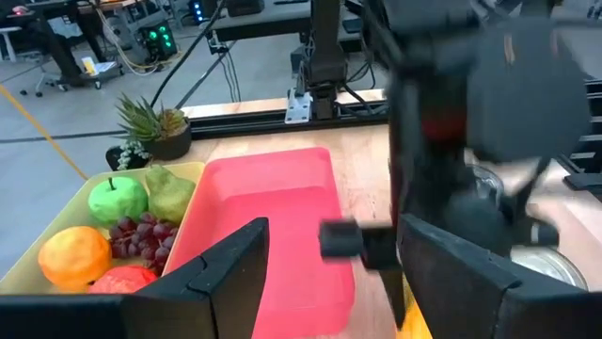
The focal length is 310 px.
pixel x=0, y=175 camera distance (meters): 2.38
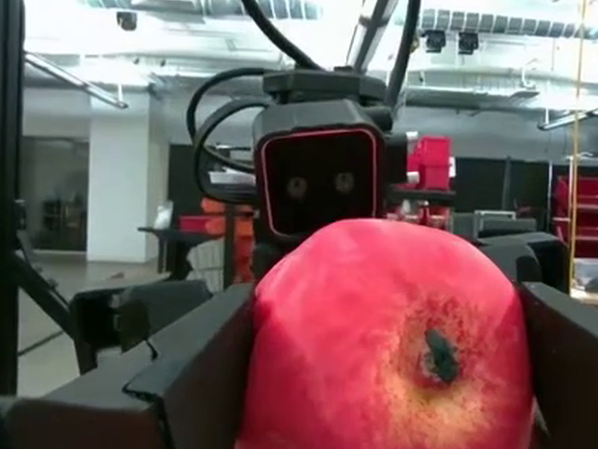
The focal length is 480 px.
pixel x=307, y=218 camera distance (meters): 0.19
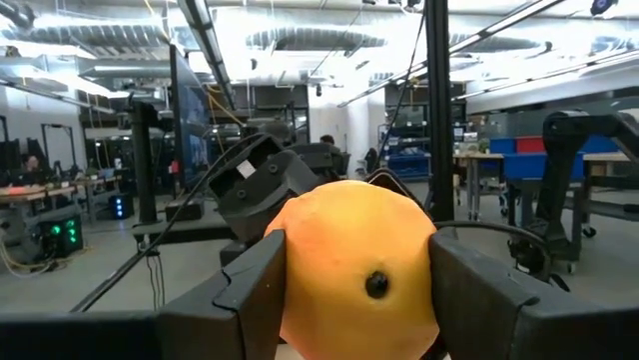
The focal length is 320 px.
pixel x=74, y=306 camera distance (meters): 2.56
